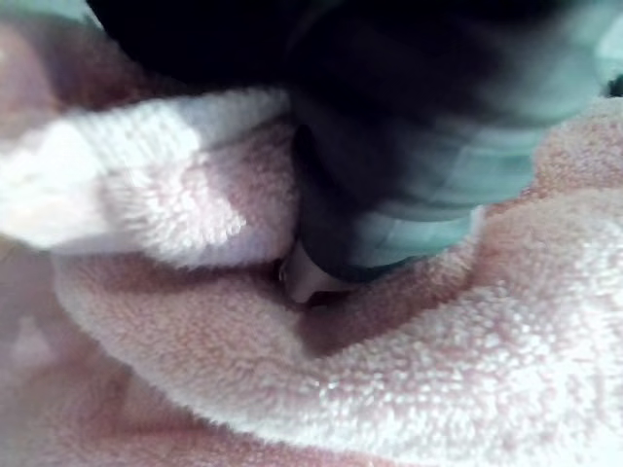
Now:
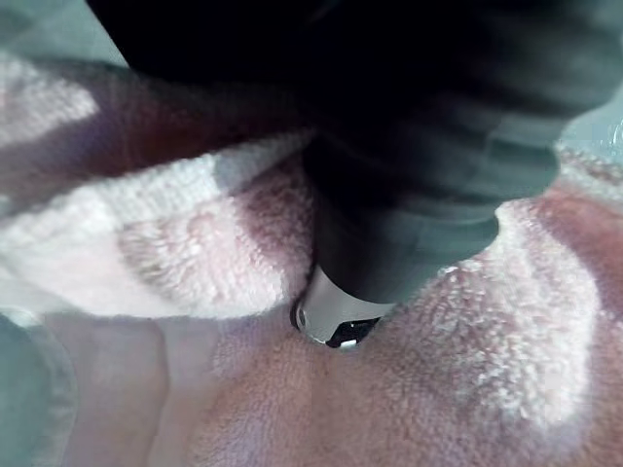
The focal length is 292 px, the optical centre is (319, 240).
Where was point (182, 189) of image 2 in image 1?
moved
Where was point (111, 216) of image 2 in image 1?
moved
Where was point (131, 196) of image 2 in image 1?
moved
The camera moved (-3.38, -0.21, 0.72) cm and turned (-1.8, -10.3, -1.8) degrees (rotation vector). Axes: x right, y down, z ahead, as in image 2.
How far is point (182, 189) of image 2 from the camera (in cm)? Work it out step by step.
Match in image 1: it moved, so can't triangulate
Estimated depth ≈ 8.2 cm
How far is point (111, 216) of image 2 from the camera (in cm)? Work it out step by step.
Match in image 1: it moved, so can't triangulate
Estimated depth ≈ 8.2 cm
